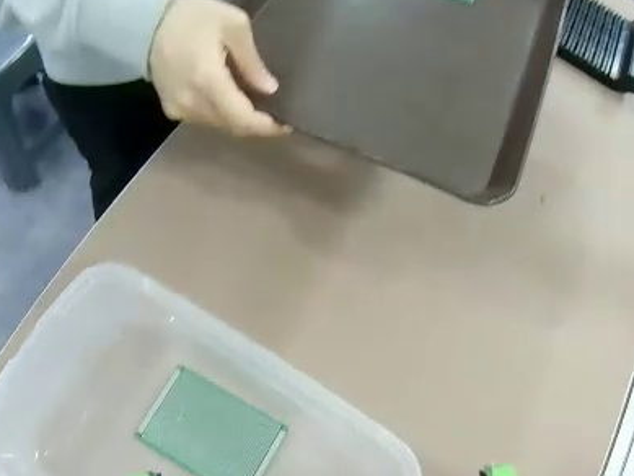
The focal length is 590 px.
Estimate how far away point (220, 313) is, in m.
0.564
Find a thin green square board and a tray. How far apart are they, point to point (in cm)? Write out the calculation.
Thin green square board: pixel (220, 439), depth: about 52.0 cm
Tray: pixel (413, 77), depth: about 49.8 cm
Gap in the image plane: about 37.0 cm
Depth gap = 52.0 - 49.8 = 2.2 cm
Total distance = sqrt(gap in the image plane^2 + depth gap^2) = sqrt(37.0^2 + 2.2^2) = 37.1 cm
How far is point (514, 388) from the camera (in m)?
0.586
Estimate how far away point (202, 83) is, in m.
0.412
